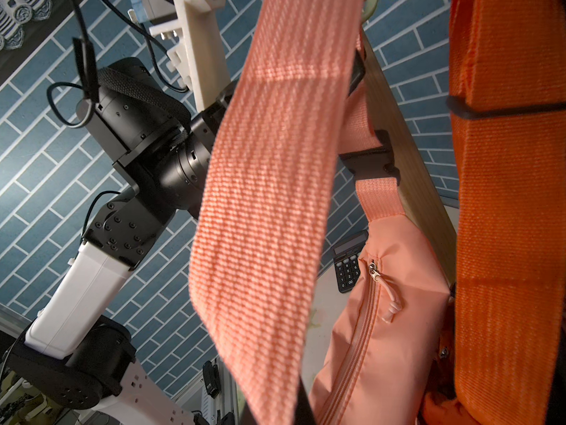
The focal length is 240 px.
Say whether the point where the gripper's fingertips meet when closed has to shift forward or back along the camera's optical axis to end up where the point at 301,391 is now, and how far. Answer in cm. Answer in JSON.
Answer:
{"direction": "back", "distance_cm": 3.3}

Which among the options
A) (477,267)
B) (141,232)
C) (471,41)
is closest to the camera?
(471,41)

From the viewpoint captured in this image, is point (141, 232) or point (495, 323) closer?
point (495, 323)

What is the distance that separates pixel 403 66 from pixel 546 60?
44.1 cm

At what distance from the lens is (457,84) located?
10.9 cm

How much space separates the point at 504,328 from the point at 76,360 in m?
0.408

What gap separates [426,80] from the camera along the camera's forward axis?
1.477 ft

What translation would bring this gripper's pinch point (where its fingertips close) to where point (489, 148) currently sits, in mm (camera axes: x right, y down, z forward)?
(89, -78, 11)

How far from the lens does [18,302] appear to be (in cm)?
57.0

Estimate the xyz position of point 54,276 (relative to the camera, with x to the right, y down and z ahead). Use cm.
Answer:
(-59.0, 15.4, 57.7)

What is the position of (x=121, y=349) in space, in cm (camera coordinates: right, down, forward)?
(-23.3, 18.3, 32.5)

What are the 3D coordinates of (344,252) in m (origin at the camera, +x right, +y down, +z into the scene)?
(0.166, 0.105, 0.668)

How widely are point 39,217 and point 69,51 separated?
35.8cm

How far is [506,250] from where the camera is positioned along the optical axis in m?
0.115

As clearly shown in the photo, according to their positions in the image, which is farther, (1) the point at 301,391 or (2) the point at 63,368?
(2) the point at 63,368

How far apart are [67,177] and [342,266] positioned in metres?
0.710

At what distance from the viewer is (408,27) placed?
0.411 m

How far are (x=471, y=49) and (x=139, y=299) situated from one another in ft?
2.590

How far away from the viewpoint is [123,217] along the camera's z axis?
0.676 ft

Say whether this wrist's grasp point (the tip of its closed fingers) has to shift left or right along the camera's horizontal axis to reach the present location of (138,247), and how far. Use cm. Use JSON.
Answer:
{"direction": "left", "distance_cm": 13.5}

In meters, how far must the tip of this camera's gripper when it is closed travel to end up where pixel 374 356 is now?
0.099

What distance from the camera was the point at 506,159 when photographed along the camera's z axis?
104 mm

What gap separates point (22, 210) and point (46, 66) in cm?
30.7

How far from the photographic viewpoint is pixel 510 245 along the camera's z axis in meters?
0.114

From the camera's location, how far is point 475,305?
0.125m

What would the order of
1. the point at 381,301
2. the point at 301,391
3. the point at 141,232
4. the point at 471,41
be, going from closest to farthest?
the point at 301,391 → the point at 471,41 → the point at 381,301 → the point at 141,232
